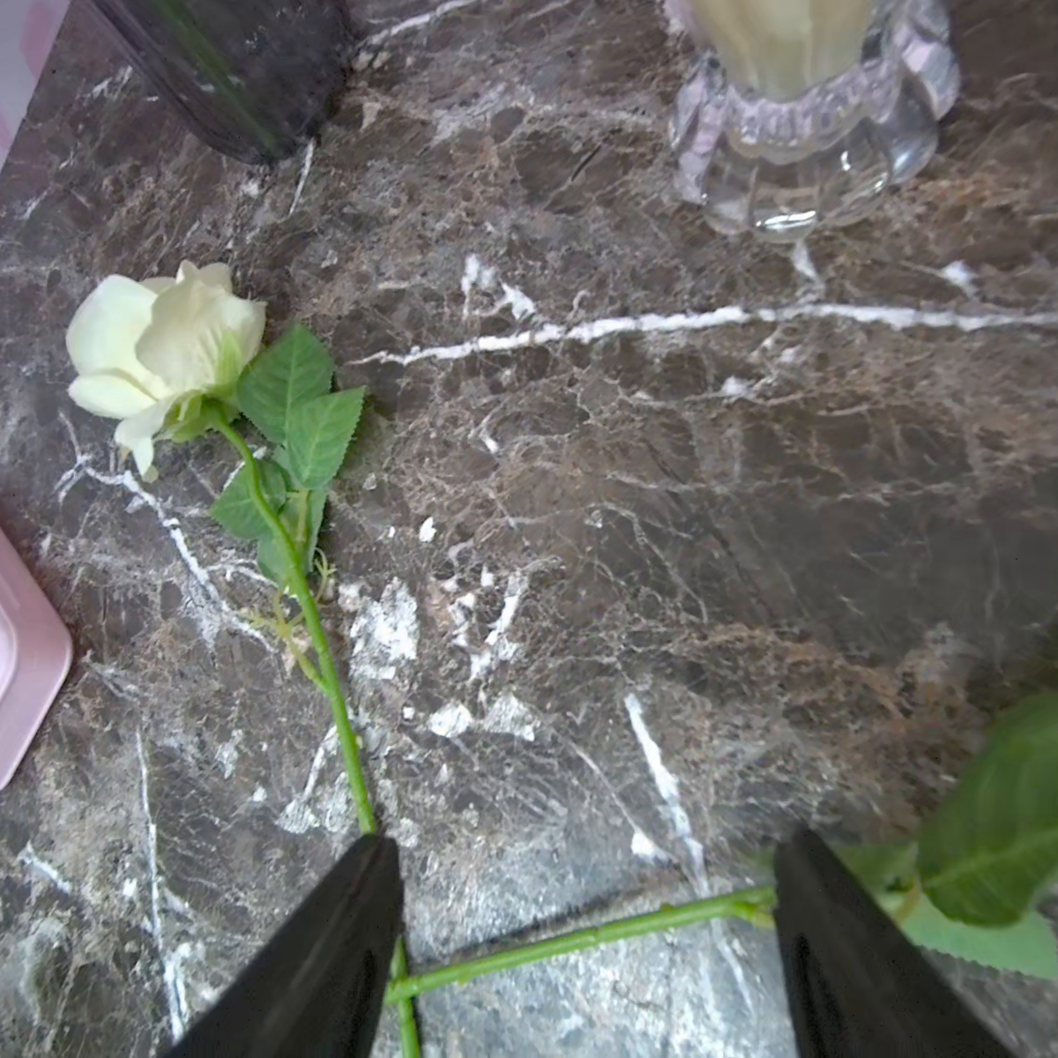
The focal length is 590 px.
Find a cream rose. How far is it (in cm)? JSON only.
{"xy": [162, 339], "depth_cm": 24.5}
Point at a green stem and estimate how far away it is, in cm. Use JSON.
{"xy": [738, 905], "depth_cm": 17.1}
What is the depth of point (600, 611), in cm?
20.5
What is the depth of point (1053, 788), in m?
0.114
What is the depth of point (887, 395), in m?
0.183
